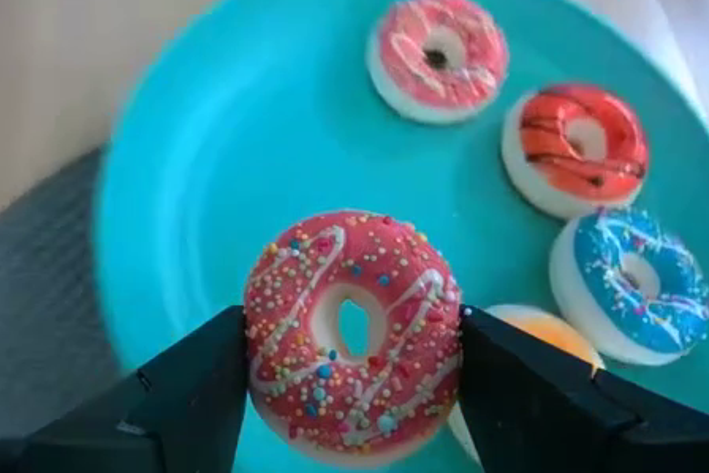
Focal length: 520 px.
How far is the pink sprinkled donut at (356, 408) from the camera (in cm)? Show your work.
True size: about 4.7 cm
Edge pixels: (352, 211), (352, 465)
Size in the image = 465 - 211 = 254 px
Distance = focal length * true size / size in the image = 520 * 4.7 / 254 = 9.6 cm
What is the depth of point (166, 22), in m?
0.197
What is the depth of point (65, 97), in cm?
18.2
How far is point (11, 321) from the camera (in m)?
0.153
